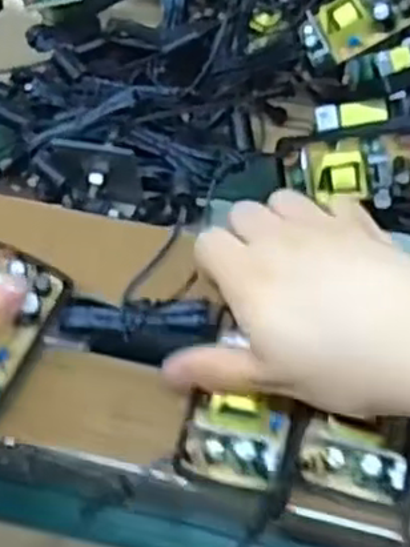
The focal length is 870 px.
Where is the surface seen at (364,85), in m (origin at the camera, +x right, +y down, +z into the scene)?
(0.094, -0.111, 0.504)

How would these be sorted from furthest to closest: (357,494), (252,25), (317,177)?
1. (252,25)
2. (317,177)
3. (357,494)

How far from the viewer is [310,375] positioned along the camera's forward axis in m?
0.340

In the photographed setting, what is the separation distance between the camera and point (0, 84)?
57.4 centimetres

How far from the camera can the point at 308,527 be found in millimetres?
401

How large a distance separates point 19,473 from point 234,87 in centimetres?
27.0

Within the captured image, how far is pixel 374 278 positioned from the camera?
32.9cm

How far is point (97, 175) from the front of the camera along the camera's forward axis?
0.500m

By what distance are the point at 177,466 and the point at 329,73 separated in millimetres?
275

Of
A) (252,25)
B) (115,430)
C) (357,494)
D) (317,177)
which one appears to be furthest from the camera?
(252,25)

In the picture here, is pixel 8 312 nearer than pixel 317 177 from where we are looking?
Yes

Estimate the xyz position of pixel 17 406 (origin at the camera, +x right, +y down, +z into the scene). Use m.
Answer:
(-0.086, 0.061, 0.409)

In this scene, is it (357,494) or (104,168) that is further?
(104,168)

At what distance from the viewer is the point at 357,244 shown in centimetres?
35.6

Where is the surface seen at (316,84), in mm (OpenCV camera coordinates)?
(73, -124, 559)

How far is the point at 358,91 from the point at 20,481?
286mm

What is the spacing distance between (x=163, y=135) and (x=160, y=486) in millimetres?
230

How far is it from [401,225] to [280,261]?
17.7 centimetres

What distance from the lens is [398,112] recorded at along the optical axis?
1.660ft

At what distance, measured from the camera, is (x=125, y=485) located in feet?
1.196

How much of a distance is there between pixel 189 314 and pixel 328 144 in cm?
13.6

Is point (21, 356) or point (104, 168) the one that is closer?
point (21, 356)

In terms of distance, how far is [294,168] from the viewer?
47.6cm
